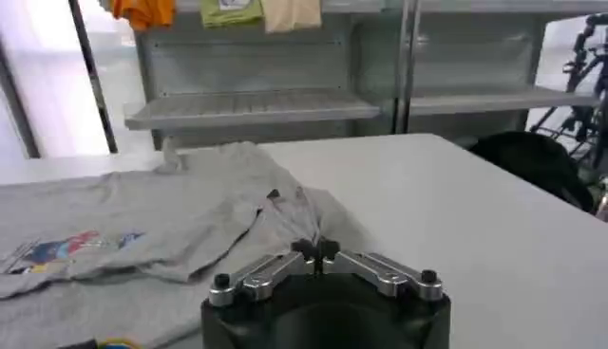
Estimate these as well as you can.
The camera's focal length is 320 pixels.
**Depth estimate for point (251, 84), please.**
About 1.457 m.

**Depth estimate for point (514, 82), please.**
About 1.672 m.

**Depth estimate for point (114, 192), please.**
About 0.430 m.

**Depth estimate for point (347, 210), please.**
About 0.390 m.

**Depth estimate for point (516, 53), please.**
About 1.609 m.

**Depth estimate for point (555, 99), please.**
About 1.380 m.

